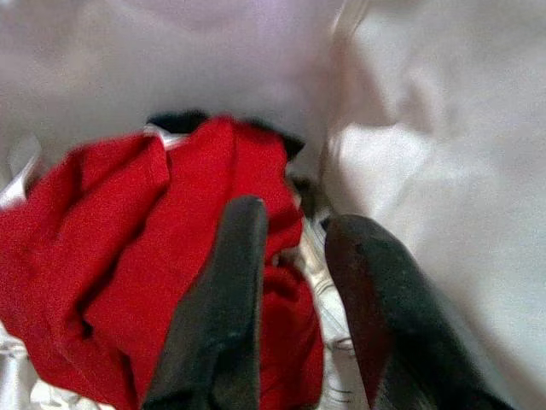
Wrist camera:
<question>What distance separates pixel x=216, y=79 from the camera?</question>
<answer>About 0.221 meters.</answer>
<question>Give me the range from the camera to pixel x=113, y=251.</question>
<answer>About 0.180 meters.</answer>
<question>Estimate the camera's range to pixel x=33, y=300.</question>
<answer>About 0.171 meters.</answer>
<question>Please report the distance between the lens and pixel x=129, y=35.</question>
<answer>About 0.210 meters.</answer>
